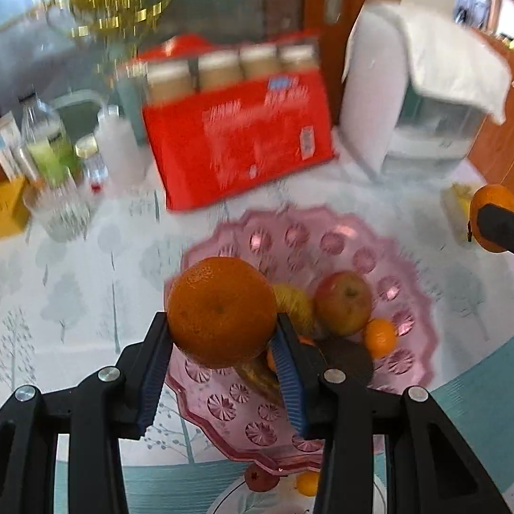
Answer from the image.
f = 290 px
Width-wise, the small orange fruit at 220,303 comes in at 4 centimetres.
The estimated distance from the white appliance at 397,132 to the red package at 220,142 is 26 centimetres.
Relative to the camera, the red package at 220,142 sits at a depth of 35 centimetres.
